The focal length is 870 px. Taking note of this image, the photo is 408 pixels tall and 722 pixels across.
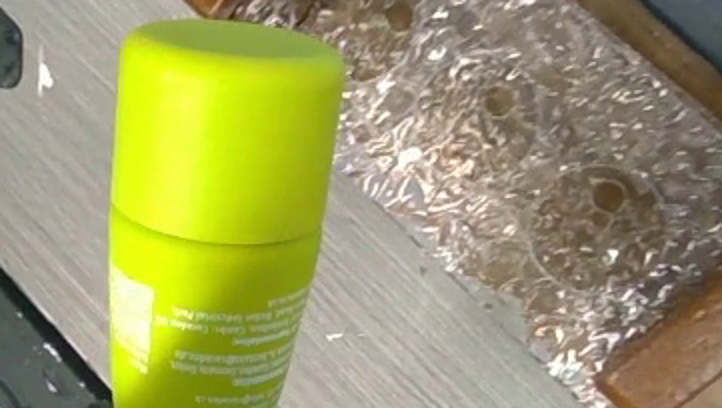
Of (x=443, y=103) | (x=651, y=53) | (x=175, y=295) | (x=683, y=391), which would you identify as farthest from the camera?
(x=651, y=53)

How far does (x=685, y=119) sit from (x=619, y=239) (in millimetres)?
34

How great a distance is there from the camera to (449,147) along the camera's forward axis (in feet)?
0.856

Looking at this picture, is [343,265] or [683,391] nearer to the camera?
[683,391]

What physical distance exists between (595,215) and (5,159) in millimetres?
307

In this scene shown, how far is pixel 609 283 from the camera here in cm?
25.1

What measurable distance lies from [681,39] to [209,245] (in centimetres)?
26.2

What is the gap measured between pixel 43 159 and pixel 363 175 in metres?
0.223

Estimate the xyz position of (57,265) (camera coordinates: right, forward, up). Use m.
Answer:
(-0.158, 0.431, -0.031)

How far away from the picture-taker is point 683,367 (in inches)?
9.34

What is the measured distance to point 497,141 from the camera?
0.257 metres

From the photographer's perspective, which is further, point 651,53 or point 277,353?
point 651,53

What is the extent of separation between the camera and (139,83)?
0.327 feet

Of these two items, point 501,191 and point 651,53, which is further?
point 651,53

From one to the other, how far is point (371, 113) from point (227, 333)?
165 millimetres

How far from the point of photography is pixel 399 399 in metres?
0.378

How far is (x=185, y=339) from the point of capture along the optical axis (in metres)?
0.108

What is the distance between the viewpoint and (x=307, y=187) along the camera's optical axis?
10.7cm

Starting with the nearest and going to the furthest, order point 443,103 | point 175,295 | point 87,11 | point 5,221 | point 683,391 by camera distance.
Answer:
point 175,295, point 683,391, point 443,103, point 87,11, point 5,221

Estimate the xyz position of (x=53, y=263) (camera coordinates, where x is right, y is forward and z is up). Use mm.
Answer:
(-160, 431, -30)

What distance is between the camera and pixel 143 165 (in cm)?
10.2

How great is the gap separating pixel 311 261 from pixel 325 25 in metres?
0.164

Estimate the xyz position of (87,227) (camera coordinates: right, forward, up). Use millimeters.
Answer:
(-137, 420, -11)
